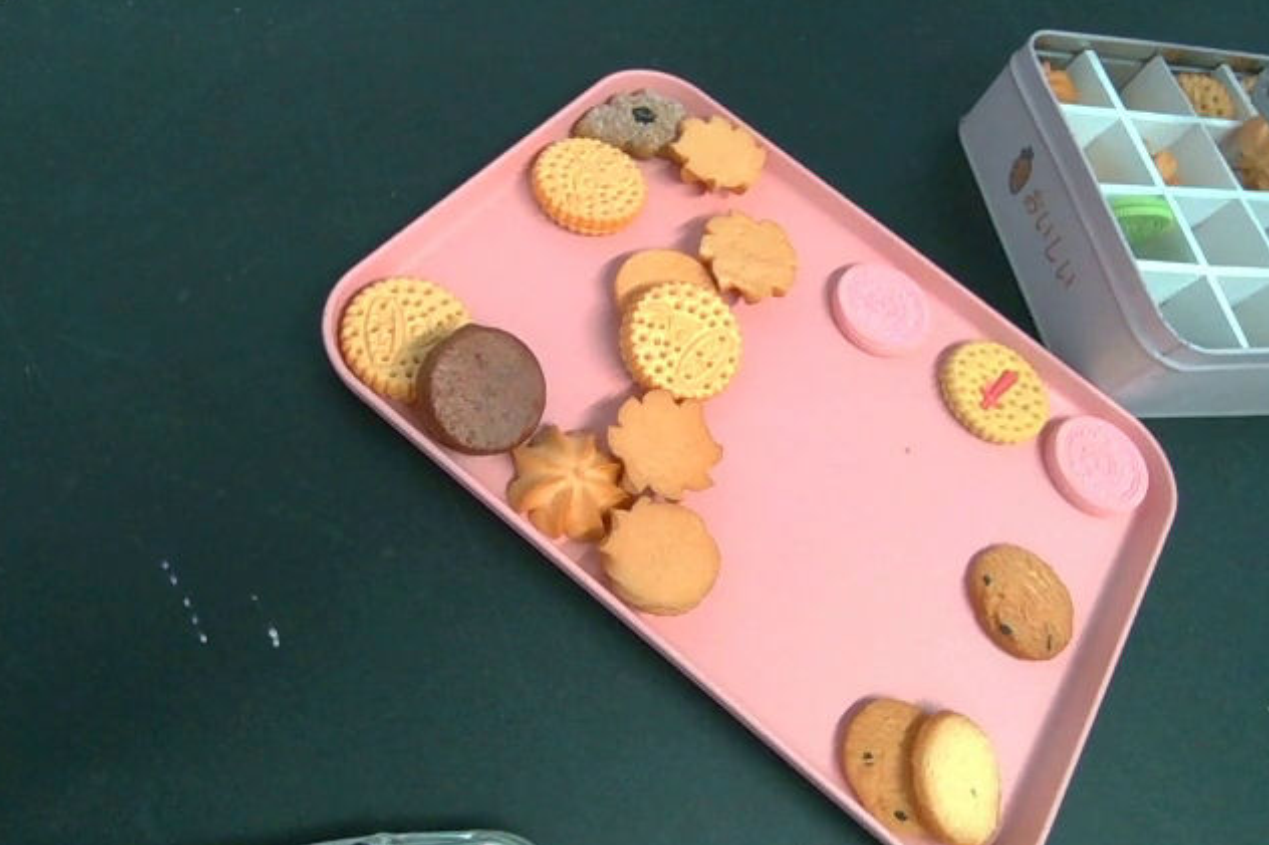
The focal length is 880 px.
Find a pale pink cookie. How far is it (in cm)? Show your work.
Pixel: (1095, 464)
Edges: (1072, 418), (1119, 512)
Apparent span = √((1119 − 1072)² + (512 − 418)²) = 105 px
Actual span ≈ 4.2 cm
Depth = focal length × actual span ÷ apparent span = 880 × 4.2 ÷ 105 = 35.2 cm
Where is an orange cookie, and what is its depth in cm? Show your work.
Pixel: (745, 249)
Edges: (701, 244), (796, 272)
Apparent span = √((796 − 701)² + (272 − 244)²) = 99 px
Actual span ≈ 4.1 cm
Depth = focal length × actual span ÷ apparent span = 880 × 4.1 ÷ 99 = 36.4 cm
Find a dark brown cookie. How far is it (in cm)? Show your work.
Pixel: (480, 388)
Edges: (434, 346), (527, 438)
Apparent span = √((527 − 434)² + (438 − 346)²) = 131 px
Actual span ≈ 4.3 cm
Depth = focal length × actual span ÷ apparent span = 880 × 4.3 ÷ 131 = 28.9 cm
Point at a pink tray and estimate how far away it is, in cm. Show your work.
Pixel: (852, 508)
Edges: (475, 177), (1097, 707)
Apparent span = √((1097 − 475)² + (707 − 177)²) = 817 px
Actual span ≈ 30.6 cm
Depth = focal length × actual span ÷ apparent span = 880 × 30.6 ÷ 817 = 33.0 cm
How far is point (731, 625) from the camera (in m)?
0.30
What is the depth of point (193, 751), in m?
0.25
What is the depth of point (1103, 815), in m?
0.30
